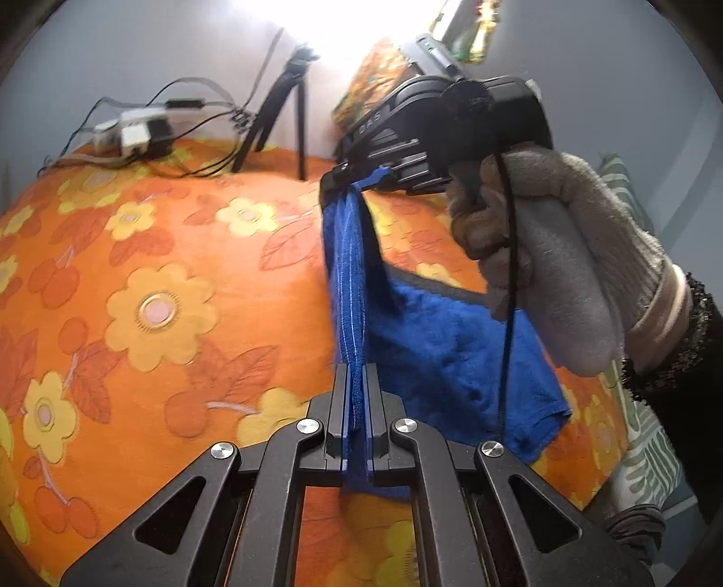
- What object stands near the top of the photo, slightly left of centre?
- A small black tripod
- Depth estimate for the spot at pixel (269, 255), please. (in cm)
- about 26.5cm
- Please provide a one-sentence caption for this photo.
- Two grippers, one held in a gloved hand, handle a blue cloth above an orange floral cover.
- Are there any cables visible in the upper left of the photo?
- Yes, there are.
- How far is the orange flowered bedspread at (171, 270) from where the picture was taken in cm?
- about 21.0cm
